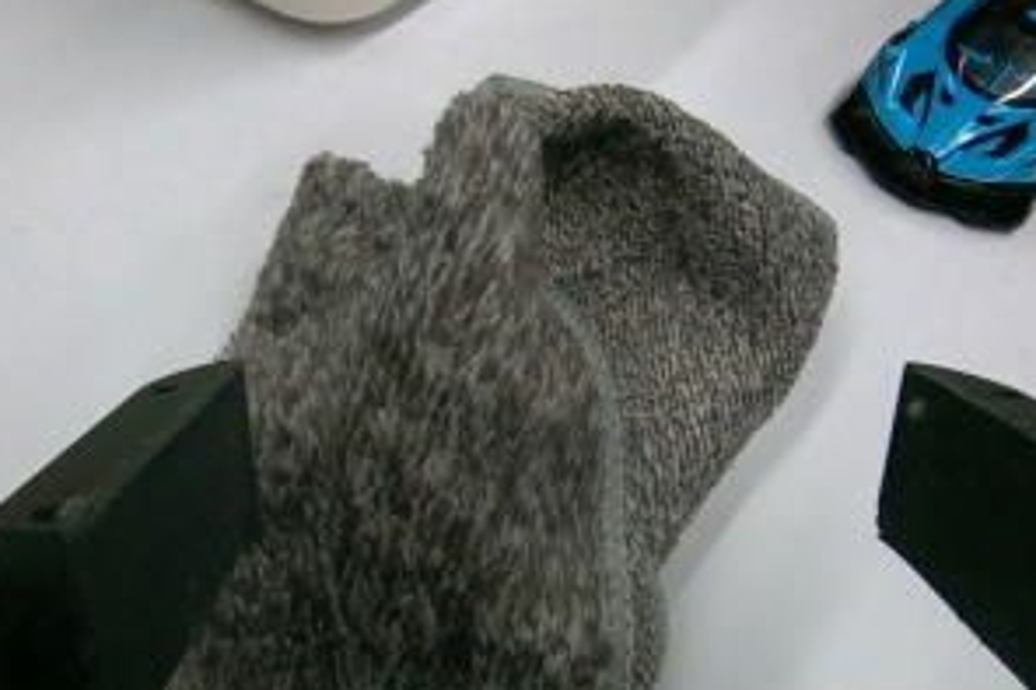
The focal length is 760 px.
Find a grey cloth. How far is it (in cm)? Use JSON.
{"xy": [530, 401], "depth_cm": 12.7}
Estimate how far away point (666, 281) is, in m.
0.189
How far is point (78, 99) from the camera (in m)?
0.242
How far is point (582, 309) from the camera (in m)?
0.188
